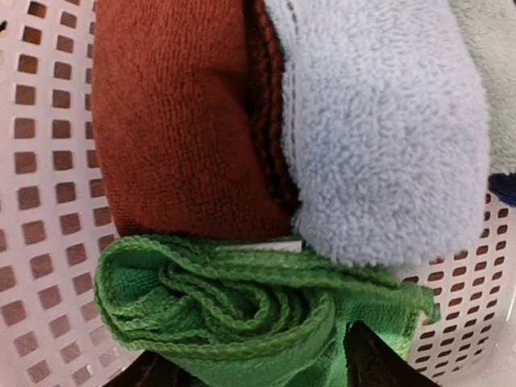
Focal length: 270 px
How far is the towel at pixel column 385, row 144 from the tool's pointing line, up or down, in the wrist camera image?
up: 75 mm
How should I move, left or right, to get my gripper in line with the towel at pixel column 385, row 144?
right
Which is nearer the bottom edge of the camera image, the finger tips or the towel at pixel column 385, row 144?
the finger tips
